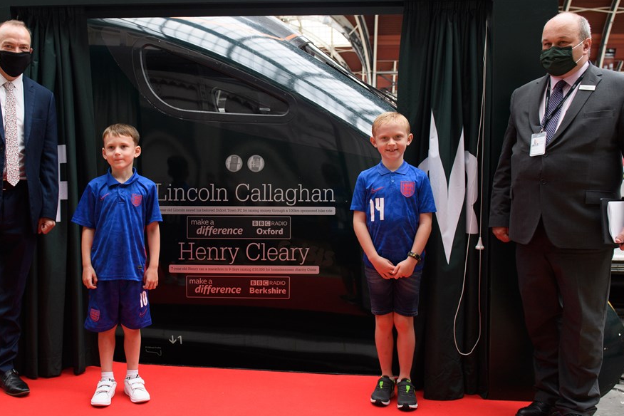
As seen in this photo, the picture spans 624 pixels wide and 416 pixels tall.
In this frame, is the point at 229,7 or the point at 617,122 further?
the point at 229,7

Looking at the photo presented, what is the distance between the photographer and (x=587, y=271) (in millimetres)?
2861

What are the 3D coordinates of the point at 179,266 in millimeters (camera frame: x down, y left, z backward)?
(358, 816, -3613)

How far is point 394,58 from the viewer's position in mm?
30335

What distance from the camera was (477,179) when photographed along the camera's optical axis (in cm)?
333

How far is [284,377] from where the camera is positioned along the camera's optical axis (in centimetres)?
352

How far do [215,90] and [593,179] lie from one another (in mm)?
2156

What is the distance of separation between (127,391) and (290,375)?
0.95m

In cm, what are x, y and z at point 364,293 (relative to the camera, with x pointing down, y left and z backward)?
(51, -31, -357)

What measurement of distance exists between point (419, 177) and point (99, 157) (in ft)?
6.53

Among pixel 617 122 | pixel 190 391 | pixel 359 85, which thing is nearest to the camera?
pixel 617 122

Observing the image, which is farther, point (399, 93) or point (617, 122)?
point (399, 93)

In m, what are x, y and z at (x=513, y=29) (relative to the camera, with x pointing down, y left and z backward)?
(-0.96, -1.08, -3.24)

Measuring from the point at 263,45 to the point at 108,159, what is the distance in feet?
4.30

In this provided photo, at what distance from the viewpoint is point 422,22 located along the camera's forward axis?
335cm

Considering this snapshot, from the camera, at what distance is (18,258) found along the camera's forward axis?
3.16 metres

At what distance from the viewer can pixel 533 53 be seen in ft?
10.7

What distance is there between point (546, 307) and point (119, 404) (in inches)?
88.1

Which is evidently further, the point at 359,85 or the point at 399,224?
the point at 359,85

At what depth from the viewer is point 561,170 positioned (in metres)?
2.83

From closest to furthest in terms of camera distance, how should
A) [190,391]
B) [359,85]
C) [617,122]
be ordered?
1. [617,122]
2. [190,391]
3. [359,85]

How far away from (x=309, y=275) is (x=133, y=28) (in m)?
1.90

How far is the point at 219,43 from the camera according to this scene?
367cm
